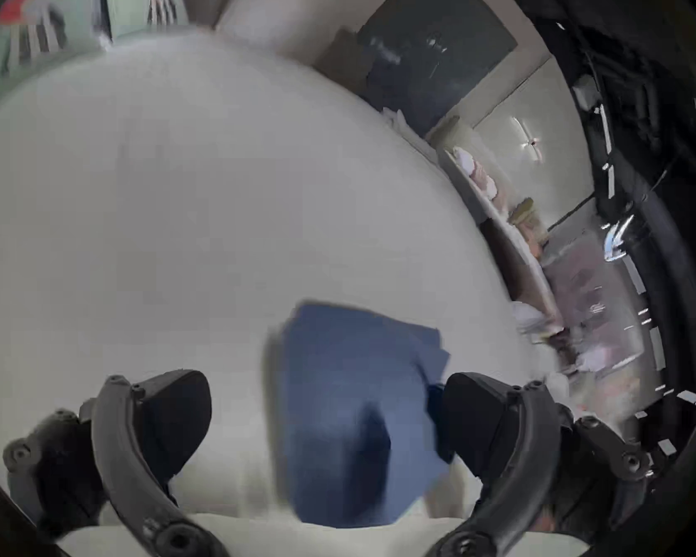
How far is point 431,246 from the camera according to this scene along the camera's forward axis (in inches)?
17.67

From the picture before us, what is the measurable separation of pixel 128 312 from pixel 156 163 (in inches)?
6.11

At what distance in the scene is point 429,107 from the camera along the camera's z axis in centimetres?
228.1

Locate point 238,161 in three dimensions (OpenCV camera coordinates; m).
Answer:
(-0.127, -0.136, 0.233)

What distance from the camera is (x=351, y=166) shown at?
1.335ft

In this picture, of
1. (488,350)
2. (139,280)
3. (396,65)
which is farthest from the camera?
(396,65)

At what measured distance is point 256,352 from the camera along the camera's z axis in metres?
0.154

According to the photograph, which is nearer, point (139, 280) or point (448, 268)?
point (139, 280)

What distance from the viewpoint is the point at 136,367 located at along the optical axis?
0.314ft

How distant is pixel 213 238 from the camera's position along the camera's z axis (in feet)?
0.565

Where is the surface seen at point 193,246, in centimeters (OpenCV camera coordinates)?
(-12.0, -2.3, 15.7)

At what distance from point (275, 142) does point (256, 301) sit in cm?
25.5

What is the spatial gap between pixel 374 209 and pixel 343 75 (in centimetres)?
163.6

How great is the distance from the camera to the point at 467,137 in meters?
2.395

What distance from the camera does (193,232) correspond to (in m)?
0.163

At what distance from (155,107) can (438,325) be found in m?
0.506

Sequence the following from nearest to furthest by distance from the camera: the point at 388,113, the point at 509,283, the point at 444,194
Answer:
the point at 444,194 < the point at 388,113 < the point at 509,283

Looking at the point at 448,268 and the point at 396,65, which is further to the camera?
the point at 396,65

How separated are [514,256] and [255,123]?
2004 mm

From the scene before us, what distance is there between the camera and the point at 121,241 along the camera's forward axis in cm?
11.8

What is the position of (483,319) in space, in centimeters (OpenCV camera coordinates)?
(29.6, 9.3, 46.2)

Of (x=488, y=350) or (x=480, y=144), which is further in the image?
(x=480, y=144)

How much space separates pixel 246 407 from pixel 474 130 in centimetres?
357.3
